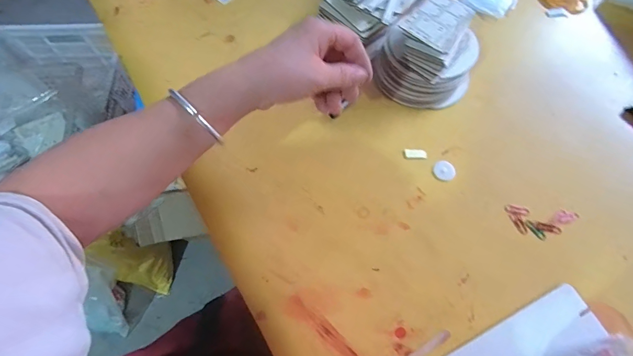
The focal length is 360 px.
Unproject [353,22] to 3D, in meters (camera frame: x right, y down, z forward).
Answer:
(0.055, -0.234, 0.543)

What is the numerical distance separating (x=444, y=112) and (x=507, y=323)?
279mm

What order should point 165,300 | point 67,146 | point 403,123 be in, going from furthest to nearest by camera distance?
point 165,300, point 403,123, point 67,146

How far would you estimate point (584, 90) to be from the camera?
1.693 ft

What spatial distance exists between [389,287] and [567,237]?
22.7 centimetres

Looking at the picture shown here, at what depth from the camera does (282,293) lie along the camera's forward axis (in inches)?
16.16

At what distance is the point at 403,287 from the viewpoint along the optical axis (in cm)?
41.5

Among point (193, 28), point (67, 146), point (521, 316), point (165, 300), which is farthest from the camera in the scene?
point (165, 300)

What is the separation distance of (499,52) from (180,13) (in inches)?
20.01

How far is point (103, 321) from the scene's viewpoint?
3.436 feet

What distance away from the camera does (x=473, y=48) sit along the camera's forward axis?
0.50 metres

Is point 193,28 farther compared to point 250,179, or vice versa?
point 193,28

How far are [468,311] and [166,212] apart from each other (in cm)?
73.8

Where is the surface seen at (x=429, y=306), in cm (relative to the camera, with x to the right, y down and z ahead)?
(12.6, 14.4, 40.6)

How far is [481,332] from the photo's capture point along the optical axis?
39.5 cm

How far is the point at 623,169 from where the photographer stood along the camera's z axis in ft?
1.52

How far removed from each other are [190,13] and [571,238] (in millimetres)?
638

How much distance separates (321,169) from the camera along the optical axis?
0.48 m

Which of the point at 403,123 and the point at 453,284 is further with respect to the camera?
the point at 403,123

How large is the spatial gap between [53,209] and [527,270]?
479mm

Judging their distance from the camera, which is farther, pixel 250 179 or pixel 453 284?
pixel 250 179

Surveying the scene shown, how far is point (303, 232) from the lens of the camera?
0.44m

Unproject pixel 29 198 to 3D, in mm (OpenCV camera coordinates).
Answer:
(-217, 16, 273)
